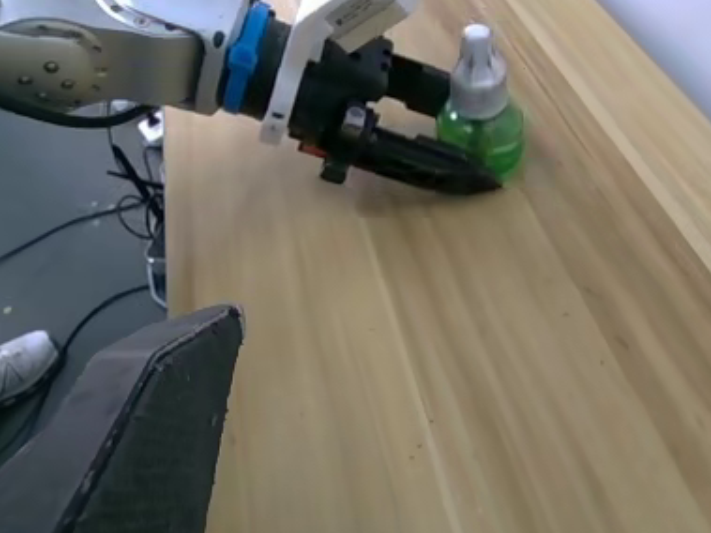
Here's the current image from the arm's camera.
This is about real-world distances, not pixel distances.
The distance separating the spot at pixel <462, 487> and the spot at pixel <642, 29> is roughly 14.2 inches.
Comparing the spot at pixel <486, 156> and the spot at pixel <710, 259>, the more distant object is the spot at pixel <486, 156>.
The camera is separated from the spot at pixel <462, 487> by 10.5 inches.
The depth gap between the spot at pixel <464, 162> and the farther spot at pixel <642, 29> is 4.4 inches.
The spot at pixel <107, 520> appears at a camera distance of 2.6 inches.
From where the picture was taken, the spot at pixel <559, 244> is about 13.0 inches away.
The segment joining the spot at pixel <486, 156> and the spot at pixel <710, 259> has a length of 4.8 inches.
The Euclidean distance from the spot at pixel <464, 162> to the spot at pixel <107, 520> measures 12.6 inches.
